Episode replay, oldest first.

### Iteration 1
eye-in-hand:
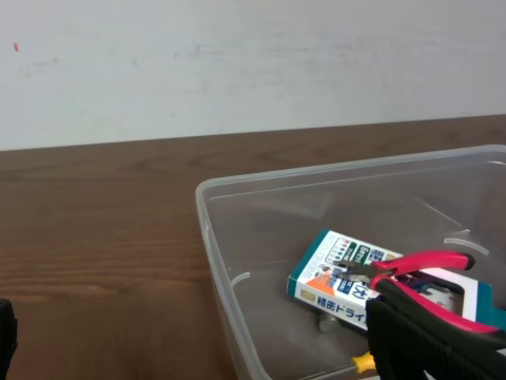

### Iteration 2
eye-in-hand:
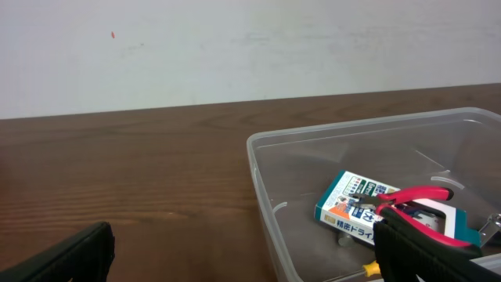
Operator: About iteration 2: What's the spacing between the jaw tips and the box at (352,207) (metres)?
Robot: 0.211
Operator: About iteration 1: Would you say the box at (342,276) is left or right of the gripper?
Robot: right
